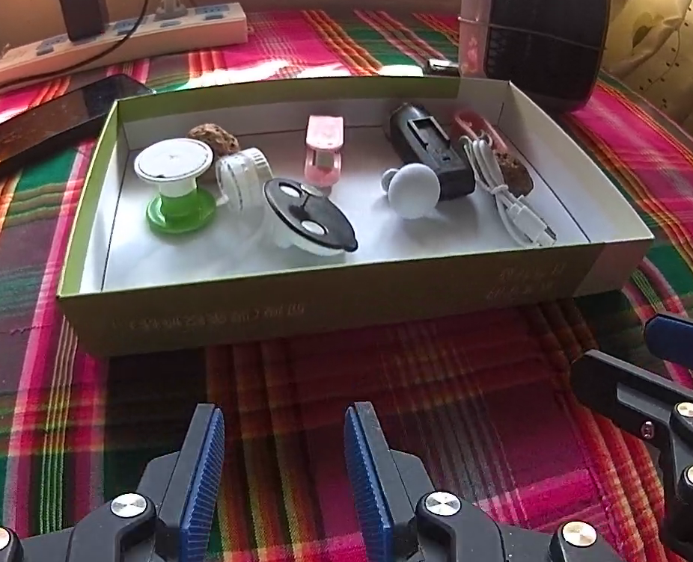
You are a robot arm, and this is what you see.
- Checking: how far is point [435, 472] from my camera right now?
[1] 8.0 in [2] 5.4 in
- 2
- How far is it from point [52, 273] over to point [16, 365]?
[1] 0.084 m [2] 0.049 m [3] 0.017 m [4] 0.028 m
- 2
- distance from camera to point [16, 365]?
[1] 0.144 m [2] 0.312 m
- 1
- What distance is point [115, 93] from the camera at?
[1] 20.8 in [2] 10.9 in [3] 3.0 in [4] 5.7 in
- 2
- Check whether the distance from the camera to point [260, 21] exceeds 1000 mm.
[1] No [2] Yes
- 1
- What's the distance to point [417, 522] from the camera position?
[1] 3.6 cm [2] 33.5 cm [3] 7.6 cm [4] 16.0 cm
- 3
